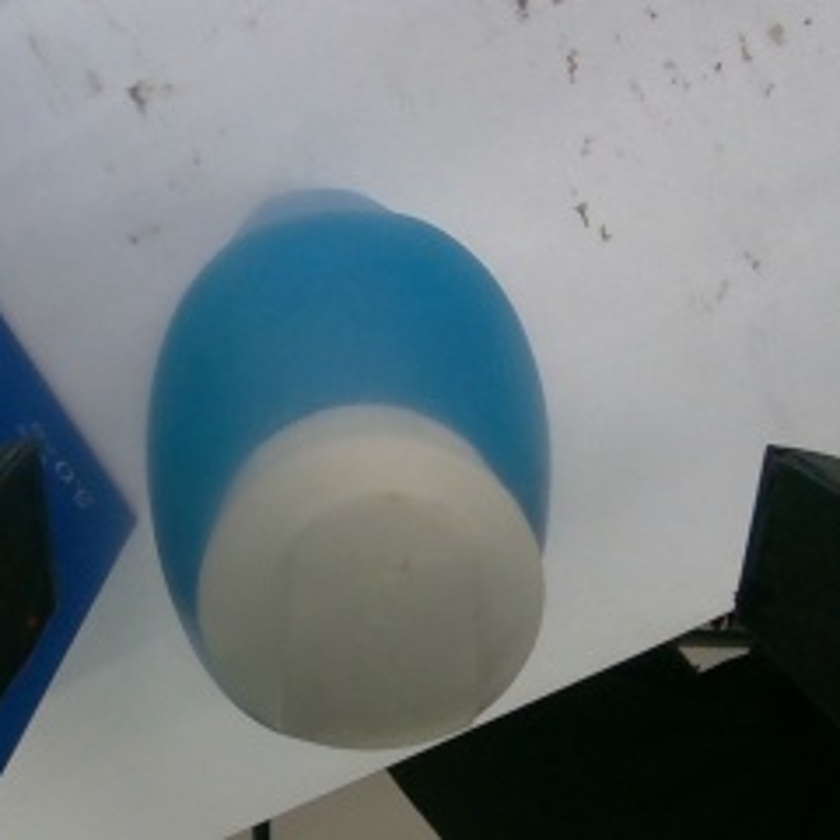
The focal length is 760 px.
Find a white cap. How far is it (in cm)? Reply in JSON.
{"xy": [372, 579], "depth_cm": 5.9}
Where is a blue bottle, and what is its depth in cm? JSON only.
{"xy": [351, 446], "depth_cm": 6.6}
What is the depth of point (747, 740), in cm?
46.0
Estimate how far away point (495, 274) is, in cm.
24.3
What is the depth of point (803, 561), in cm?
8.7
